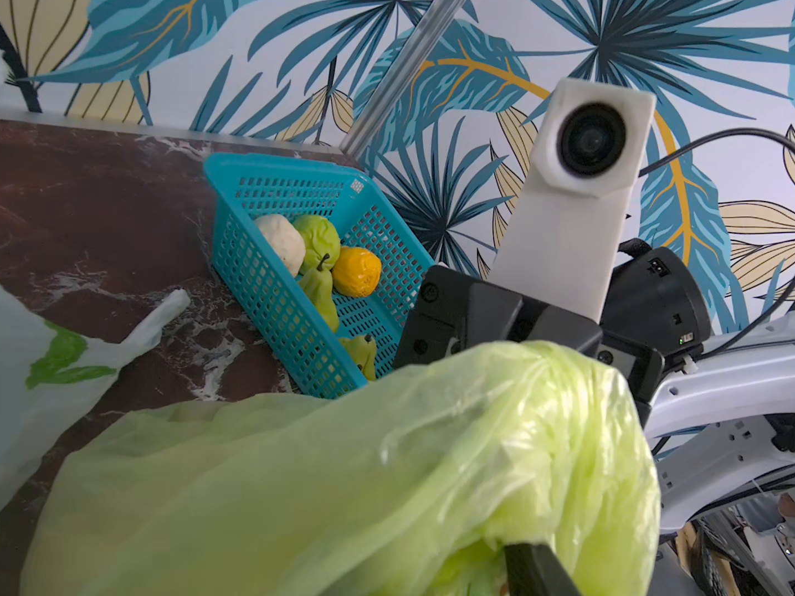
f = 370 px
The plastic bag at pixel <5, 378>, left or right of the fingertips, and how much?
Left 205 mm
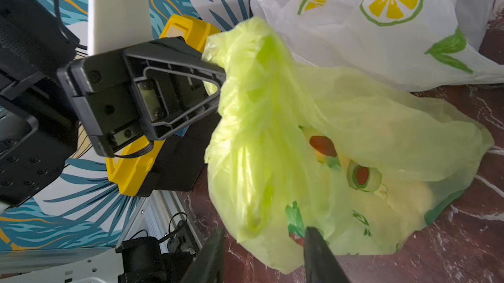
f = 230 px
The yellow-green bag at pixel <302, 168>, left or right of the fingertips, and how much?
Right 21 mm
